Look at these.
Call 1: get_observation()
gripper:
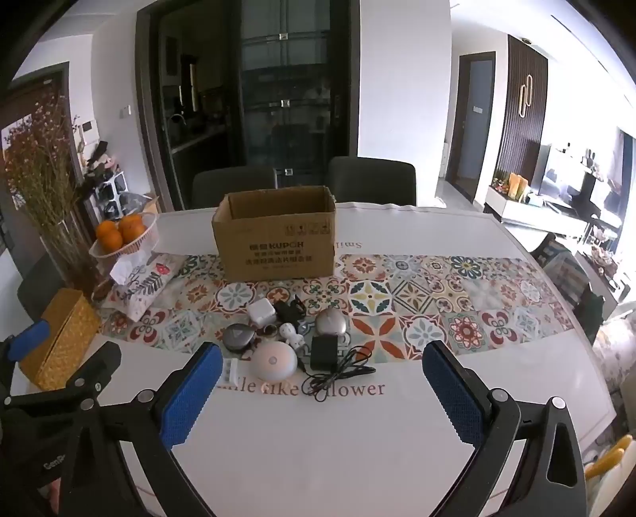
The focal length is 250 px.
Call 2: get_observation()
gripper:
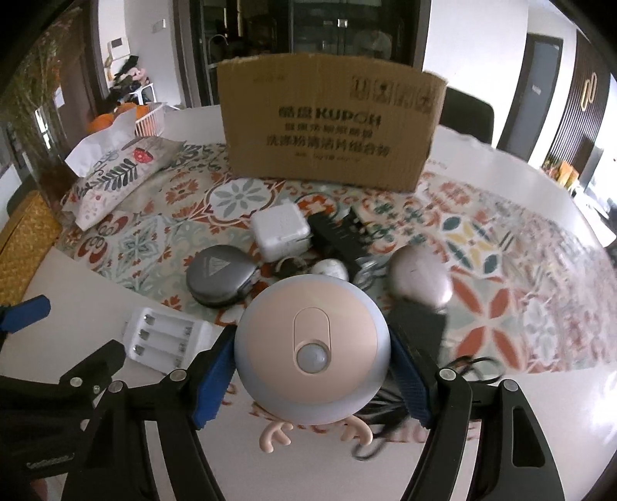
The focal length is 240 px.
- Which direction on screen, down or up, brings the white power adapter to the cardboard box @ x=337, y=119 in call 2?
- up
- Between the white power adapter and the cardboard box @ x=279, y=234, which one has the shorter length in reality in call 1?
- the white power adapter
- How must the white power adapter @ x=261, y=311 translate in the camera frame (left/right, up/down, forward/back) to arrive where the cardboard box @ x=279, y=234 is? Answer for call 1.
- right: 2.6 cm; up: 13.9 cm; forward: 2.8 cm
